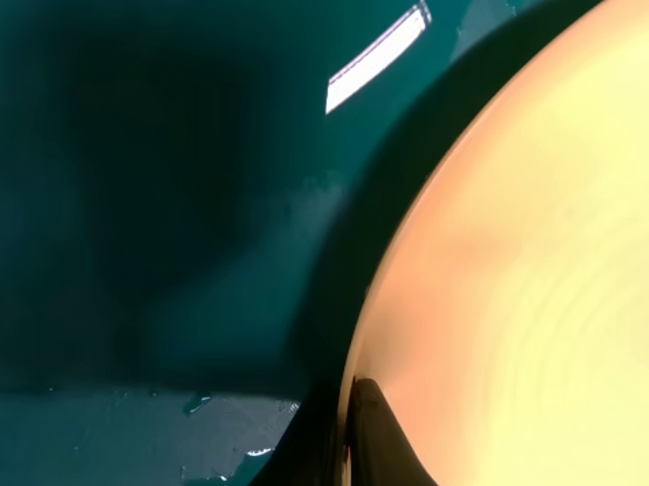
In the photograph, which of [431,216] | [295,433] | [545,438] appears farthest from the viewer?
[545,438]

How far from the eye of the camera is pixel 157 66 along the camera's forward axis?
0.253 feet

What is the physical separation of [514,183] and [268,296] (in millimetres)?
56

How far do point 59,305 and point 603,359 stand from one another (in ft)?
0.405

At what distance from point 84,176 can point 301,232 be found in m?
0.040

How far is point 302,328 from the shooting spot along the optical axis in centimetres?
9.4

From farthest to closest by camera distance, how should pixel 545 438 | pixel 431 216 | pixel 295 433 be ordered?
1. pixel 545 438
2. pixel 431 216
3. pixel 295 433

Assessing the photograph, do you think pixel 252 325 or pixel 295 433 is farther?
pixel 252 325

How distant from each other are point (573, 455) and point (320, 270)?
8.9 centimetres

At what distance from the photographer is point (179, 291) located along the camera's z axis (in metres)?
0.088

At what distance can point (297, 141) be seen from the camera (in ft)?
0.273

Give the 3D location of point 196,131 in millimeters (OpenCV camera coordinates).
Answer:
(-23, -20, 81)

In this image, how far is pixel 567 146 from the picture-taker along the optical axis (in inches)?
3.57

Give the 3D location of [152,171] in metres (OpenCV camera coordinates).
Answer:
(-0.031, -0.013, 0.082)

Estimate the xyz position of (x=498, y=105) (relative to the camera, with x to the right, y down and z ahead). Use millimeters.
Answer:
(35, -27, 87)

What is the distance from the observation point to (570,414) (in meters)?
0.111

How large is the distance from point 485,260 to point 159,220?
67 millimetres

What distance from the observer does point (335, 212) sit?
0.088 metres

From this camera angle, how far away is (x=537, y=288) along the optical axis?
99mm

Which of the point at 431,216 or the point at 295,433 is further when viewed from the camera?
the point at 431,216

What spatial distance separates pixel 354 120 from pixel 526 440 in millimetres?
91

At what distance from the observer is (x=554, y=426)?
0.111m
